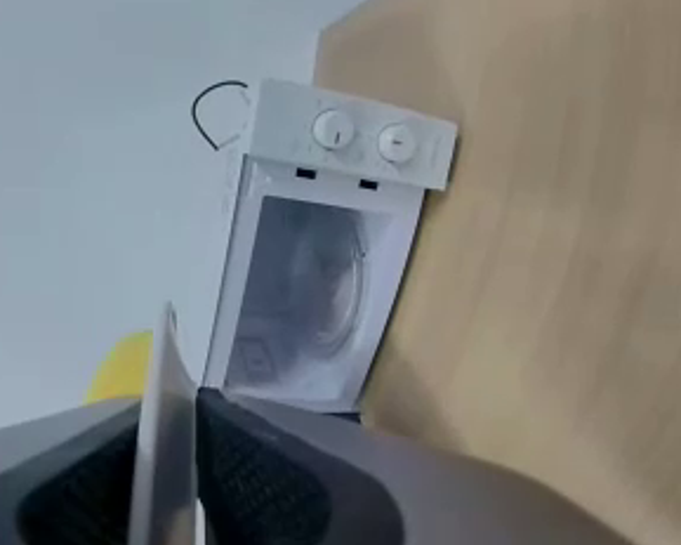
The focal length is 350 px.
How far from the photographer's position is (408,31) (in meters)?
0.493

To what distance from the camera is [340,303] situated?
55.9cm

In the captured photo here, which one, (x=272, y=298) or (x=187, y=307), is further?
(x=187, y=307)

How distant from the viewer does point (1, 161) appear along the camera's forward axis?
0.576 m

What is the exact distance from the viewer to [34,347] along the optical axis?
30.86 inches

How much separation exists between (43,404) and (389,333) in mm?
1094

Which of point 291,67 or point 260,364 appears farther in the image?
point 291,67

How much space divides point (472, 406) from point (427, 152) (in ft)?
0.870

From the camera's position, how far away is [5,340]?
29.15 inches

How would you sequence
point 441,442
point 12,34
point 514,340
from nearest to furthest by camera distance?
point 514,340 < point 441,442 < point 12,34

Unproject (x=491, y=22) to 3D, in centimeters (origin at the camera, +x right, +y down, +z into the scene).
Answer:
(19.1, -26.4, 36.3)

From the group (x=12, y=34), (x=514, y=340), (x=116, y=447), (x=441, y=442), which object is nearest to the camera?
(x=116, y=447)

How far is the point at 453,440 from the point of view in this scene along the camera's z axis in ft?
1.301

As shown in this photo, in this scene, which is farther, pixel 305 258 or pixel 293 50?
pixel 293 50

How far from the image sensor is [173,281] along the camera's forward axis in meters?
0.877

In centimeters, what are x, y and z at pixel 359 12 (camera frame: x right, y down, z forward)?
(7.4, -49.9, 62.2)

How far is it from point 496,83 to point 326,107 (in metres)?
0.195

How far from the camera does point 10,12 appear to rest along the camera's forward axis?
454 millimetres

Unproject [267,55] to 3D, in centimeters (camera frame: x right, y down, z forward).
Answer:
(-14.6, -52.8, 76.8)

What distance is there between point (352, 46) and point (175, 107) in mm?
431

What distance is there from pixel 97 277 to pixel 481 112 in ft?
2.971

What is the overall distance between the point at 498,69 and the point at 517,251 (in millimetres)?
189

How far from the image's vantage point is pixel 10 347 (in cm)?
75.3
